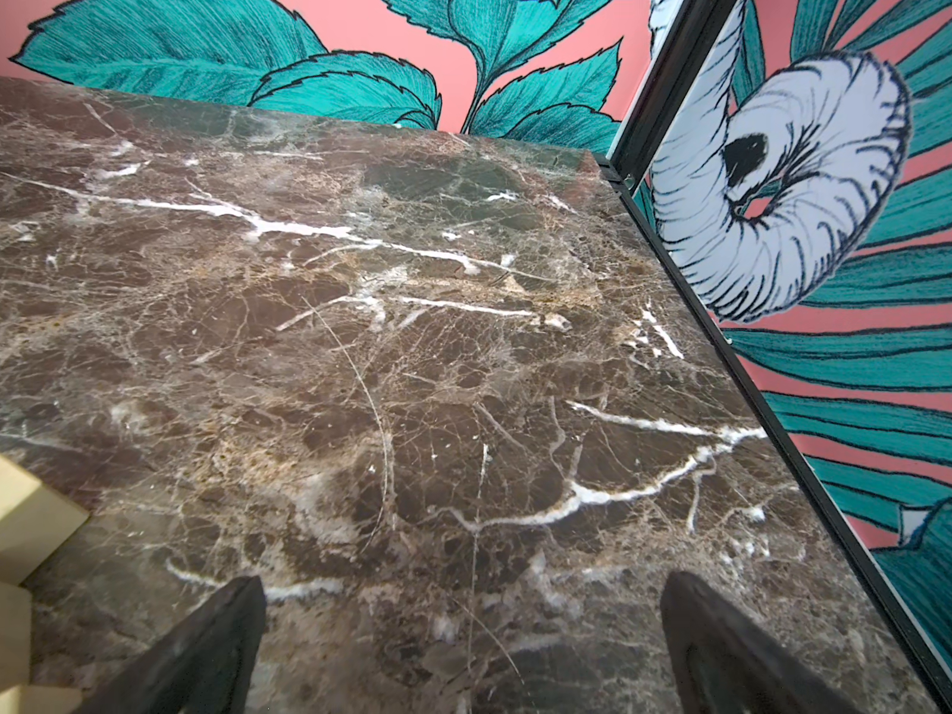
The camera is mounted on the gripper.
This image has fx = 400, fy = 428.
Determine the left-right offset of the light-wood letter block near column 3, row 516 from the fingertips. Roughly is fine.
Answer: left by 13 centimetres
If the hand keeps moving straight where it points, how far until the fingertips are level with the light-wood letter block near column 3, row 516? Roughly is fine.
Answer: 2 centimetres
